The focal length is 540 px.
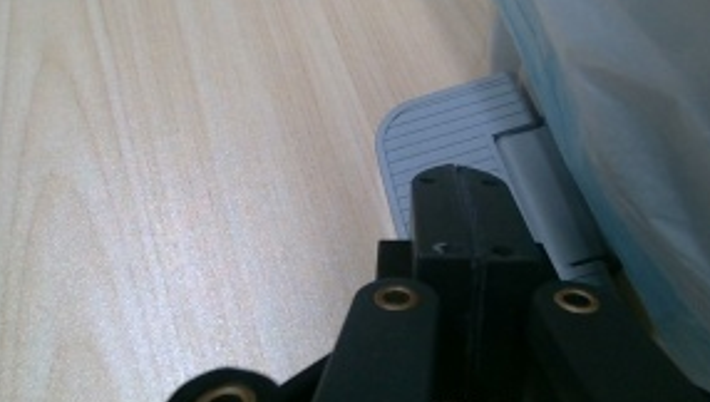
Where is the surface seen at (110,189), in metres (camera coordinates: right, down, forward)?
(-0.059, -0.003, 0.137)

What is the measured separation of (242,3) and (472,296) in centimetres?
12.7

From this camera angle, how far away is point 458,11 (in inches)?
6.28

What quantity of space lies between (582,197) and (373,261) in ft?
0.164

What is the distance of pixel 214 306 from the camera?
12.2cm

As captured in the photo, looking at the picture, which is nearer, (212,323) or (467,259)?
(467,259)

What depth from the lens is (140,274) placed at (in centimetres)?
12.6

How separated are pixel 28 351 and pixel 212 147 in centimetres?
5.9

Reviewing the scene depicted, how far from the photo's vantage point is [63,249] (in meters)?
0.130

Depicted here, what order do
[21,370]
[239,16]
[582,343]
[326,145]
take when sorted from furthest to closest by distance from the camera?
1. [239,16]
2. [326,145]
3. [21,370]
4. [582,343]

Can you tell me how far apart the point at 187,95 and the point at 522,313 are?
111mm

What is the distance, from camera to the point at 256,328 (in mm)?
119

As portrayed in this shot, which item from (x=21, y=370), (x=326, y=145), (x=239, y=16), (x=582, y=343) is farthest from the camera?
(x=239, y=16)

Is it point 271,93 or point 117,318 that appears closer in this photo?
point 117,318

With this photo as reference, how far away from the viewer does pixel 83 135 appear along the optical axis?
0.473ft

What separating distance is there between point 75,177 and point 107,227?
17mm

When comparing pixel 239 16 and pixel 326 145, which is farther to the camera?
pixel 239 16

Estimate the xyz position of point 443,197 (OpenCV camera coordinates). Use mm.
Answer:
(14, -1, 87)

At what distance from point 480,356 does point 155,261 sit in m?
0.082

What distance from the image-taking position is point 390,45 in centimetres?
15.4

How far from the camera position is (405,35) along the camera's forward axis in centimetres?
15.6

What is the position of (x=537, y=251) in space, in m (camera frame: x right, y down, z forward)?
(0.026, 0.007, 0.074)

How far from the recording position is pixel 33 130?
14.6 cm
